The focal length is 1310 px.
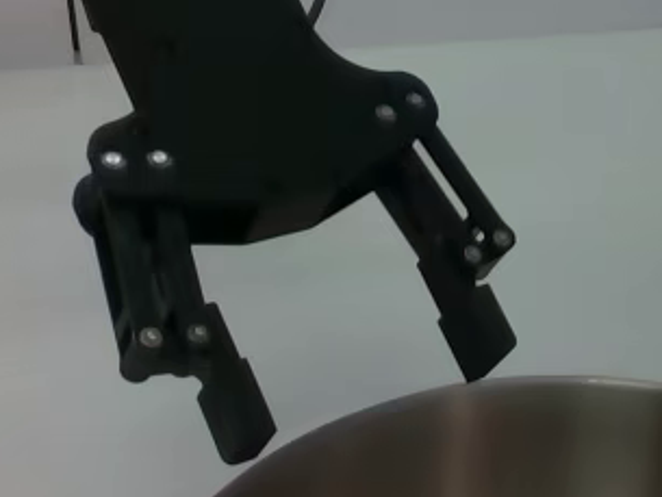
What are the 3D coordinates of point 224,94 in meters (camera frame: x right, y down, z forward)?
(-0.024, -0.036, 0.309)

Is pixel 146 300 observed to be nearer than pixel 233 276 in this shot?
Yes

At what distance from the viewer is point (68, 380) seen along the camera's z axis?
53.4cm

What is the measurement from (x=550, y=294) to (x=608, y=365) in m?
0.060

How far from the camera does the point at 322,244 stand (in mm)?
631

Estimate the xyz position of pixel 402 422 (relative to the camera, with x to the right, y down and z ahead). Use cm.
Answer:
(2.1, 5.1, 38.4)

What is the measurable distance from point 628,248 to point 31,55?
391mm

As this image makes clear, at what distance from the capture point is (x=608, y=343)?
0.554 m

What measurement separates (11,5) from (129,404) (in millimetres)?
362

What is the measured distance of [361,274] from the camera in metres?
0.603

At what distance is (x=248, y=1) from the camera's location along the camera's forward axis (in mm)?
319

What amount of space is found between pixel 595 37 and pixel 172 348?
2.110 feet

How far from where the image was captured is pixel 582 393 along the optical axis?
390 millimetres

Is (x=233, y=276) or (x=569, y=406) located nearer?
(x=569, y=406)

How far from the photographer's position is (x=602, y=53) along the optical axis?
857mm

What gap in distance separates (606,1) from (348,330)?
16.53 inches

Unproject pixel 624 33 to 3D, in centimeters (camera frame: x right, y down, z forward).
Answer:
(20.1, -14.9, 89.1)

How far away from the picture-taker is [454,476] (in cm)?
39.1

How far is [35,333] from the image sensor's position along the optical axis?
22.19 inches
